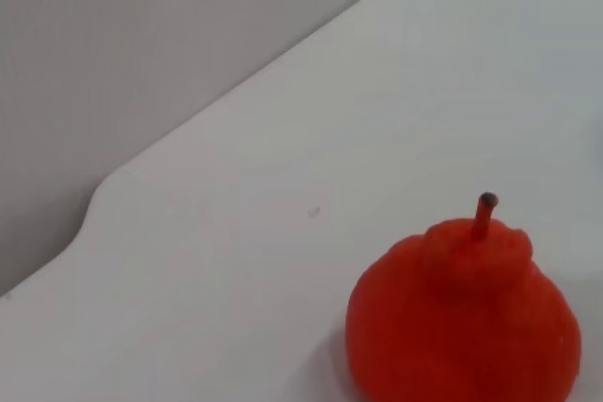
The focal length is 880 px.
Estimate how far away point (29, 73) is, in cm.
37.0
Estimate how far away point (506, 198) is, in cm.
42.6
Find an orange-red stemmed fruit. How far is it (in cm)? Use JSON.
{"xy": [463, 337], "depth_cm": 29.2}
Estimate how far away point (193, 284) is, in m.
0.379
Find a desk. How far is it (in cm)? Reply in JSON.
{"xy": [182, 382], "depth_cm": 33.8}
